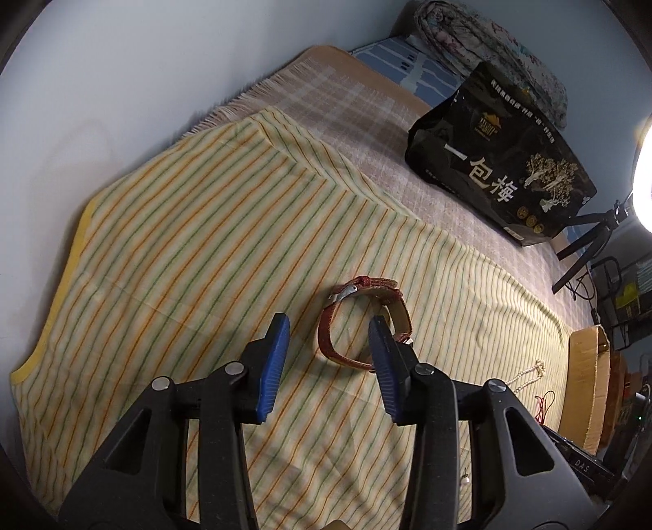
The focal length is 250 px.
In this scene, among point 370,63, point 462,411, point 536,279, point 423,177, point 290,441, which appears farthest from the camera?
point 370,63

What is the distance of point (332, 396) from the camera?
0.14 metres

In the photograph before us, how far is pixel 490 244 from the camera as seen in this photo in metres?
0.25

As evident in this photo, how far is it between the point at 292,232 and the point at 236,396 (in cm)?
11.8

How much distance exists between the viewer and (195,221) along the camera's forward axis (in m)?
0.14

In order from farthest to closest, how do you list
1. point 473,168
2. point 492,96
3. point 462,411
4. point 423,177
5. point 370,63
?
point 370,63 > point 423,177 > point 473,168 > point 492,96 > point 462,411

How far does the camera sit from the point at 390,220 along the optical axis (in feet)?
0.65

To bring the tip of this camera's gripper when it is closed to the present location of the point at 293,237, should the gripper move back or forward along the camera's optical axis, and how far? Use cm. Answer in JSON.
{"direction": "forward", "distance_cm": 3.5}

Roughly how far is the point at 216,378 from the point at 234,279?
0.271 ft

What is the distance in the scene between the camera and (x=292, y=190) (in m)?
0.18

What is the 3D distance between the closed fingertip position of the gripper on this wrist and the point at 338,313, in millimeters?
27

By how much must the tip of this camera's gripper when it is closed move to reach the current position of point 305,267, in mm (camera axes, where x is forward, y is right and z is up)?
(30, -13, 28)

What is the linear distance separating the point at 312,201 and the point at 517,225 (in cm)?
26.3

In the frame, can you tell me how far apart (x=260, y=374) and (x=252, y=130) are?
181 millimetres

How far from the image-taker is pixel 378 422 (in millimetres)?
136

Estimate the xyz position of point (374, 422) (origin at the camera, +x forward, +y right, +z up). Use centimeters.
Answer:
(13.6, 3.1, -10.7)

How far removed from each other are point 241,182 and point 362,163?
0.11m

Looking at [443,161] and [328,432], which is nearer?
[328,432]

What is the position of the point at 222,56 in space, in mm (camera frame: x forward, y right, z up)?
(158, -94, 181)

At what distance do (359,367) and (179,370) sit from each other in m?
0.10

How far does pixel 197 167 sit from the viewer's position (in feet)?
0.52

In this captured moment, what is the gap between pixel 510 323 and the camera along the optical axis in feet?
0.69

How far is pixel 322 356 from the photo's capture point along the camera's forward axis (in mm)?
143

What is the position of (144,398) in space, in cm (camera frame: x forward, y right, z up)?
(5.2, -5.5, -4.3)

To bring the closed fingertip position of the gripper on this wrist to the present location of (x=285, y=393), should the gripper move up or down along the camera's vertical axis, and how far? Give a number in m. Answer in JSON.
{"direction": "down", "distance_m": 0.043}

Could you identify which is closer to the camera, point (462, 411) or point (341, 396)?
point (462, 411)

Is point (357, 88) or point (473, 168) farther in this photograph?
point (357, 88)
